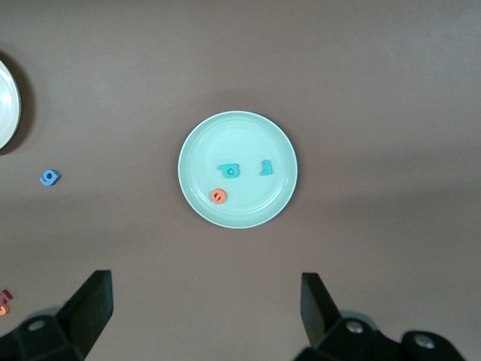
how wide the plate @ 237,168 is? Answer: About 198 millimeters, judging by the image.
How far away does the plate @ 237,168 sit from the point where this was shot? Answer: Somewhere near 554 millimeters.
